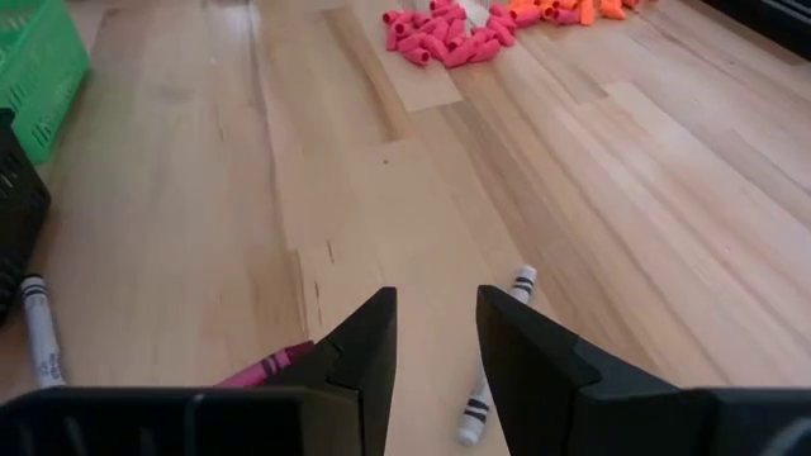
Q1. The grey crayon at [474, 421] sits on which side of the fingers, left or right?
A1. Right.

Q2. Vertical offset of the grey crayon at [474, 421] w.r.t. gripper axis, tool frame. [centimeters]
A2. 6.7cm down.

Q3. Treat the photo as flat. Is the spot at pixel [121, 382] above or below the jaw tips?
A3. Below.

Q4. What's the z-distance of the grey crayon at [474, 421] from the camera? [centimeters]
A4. Roughly 15.6cm.

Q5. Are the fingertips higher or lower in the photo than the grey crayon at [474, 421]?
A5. Higher.

